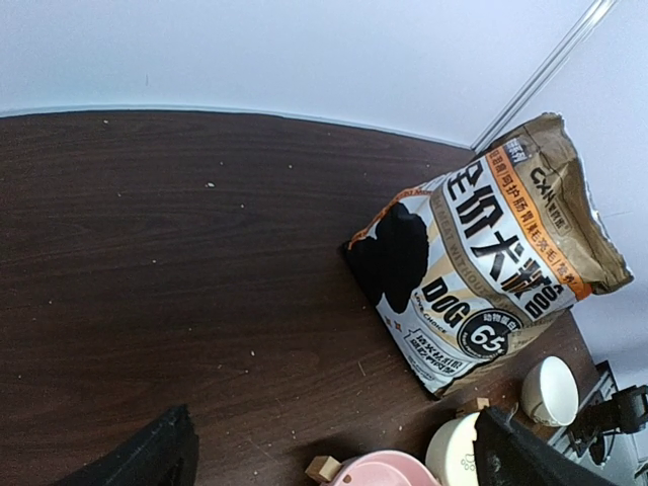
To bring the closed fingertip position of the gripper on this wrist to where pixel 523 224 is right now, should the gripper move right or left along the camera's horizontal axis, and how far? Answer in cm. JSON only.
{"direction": "right", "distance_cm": 15.8}

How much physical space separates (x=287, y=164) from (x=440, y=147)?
0.46 meters

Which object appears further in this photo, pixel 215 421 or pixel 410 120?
pixel 410 120

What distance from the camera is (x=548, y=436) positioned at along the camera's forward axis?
0.45 metres

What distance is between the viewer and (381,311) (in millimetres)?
418

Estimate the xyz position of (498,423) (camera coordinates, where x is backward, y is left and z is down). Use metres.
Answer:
(-0.079, -0.046, 0.047)

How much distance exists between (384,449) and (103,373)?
307 millimetres

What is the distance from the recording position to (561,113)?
706 mm

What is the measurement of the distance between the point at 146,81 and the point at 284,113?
0.878 ft

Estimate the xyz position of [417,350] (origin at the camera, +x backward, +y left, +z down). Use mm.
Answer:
(-367, -96, 110)

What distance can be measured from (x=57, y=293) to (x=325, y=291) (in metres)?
0.32

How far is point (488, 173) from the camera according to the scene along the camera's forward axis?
0.27 m

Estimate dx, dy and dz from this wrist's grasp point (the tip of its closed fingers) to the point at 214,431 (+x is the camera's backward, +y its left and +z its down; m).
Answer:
(-0.188, 0.114, 0.116)

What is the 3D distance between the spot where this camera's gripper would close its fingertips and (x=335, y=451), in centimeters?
27.3

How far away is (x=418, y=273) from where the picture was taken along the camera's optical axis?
0.33 meters

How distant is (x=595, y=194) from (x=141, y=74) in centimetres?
98.8

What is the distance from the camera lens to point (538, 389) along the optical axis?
0.42 m

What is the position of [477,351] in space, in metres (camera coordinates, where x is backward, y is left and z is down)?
(-0.314, -0.146, 0.099)

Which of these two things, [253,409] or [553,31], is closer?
[253,409]

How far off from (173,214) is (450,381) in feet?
1.29

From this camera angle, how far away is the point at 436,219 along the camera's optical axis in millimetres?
310

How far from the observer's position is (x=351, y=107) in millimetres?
667

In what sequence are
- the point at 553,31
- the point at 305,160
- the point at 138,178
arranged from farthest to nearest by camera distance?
the point at 553,31 → the point at 305,160 → the point at 138,178

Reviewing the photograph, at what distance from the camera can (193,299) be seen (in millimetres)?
346

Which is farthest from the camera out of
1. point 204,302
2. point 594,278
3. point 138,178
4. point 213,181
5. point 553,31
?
point 553,31

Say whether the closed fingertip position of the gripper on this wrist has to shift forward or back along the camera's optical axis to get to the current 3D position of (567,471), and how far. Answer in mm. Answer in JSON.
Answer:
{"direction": "back", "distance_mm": 41}

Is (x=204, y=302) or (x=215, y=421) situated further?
(x=204, y=302)
